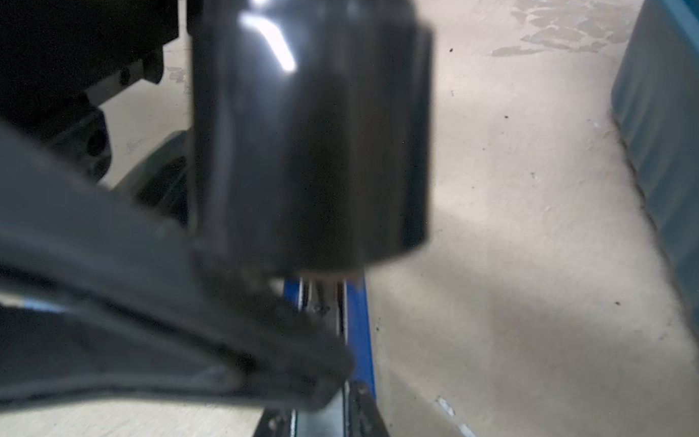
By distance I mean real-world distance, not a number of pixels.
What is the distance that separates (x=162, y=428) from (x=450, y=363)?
0.352ft

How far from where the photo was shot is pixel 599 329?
132 millimetres

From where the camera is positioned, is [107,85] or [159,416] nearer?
[107,85]

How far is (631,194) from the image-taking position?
16.7 centimetres

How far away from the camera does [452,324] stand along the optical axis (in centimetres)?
13.7

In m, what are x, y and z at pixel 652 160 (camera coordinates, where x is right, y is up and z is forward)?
(0.122, 0.022, 0.151)

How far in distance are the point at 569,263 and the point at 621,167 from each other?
6.4 centimetres

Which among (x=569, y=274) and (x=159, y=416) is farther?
(x=569, y=274)

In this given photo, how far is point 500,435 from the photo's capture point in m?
0.114

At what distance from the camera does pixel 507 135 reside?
20.0 centimetres

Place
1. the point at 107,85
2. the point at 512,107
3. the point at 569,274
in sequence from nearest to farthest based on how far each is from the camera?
the point at 107,85, the point at 569,274, the point at 512,107

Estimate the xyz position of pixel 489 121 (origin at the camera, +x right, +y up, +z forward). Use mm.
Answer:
(81, 54, 209)

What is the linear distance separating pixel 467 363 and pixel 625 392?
4.7 centimetres

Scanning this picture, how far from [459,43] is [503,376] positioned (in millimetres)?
231

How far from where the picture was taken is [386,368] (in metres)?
0.129

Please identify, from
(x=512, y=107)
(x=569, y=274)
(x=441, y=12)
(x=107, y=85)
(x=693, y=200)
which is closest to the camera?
(x=107, y=85)

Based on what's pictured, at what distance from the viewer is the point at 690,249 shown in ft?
0.409

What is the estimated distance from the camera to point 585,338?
0.130m

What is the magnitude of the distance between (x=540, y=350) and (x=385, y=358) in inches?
2.14

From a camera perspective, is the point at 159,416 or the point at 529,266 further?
the point at 529,266

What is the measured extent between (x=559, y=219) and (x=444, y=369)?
8.5 cm

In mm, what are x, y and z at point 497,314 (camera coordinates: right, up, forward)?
(56, -34, 138)

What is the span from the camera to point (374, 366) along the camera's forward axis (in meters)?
0.129
